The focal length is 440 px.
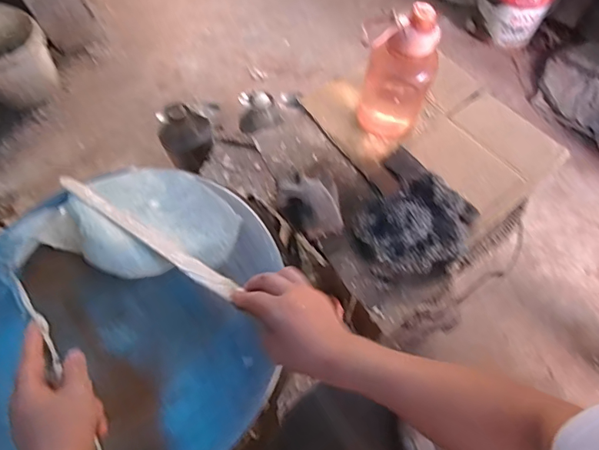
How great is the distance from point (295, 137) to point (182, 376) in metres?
0.418

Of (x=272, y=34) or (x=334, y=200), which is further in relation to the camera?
(x=272, y=34)

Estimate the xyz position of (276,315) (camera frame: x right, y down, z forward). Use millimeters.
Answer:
(-21, 86, 448)

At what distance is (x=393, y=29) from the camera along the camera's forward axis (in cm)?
57.2

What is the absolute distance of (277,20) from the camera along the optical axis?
1.933 metres

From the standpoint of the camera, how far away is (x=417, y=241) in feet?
2.142

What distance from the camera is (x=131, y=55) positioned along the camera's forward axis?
70.71 inches

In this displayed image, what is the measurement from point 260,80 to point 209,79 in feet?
0.666

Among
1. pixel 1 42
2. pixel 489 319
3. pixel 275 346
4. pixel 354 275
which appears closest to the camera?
pixel 275 346

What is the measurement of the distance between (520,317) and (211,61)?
1.510 meters

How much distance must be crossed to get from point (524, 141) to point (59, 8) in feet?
5.635

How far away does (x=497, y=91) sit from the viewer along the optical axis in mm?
1658

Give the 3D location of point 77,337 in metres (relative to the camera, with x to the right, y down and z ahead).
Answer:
(-0.244, 0.121, 0.536)

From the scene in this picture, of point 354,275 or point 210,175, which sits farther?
point 210,175

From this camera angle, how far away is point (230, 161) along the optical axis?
3.760 feet

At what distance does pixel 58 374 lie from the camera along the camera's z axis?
17.97 inches

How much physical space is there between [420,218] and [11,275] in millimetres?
505

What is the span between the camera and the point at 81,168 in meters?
1.619

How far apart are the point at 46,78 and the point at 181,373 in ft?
5.157

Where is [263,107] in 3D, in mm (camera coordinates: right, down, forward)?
(-101, -339, 1243)

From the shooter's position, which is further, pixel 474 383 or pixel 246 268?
pixel 246 268

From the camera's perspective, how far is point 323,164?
0.743m

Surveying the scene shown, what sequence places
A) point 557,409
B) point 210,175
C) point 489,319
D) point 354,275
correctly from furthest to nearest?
point 489,319
point 210,175
point 354,275
point 557,409
